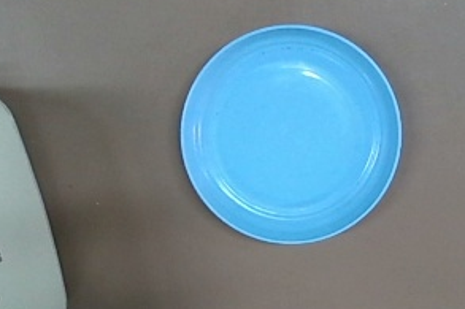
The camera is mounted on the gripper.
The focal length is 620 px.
[INFO] distance camera to the blue plate: 22.4 inches
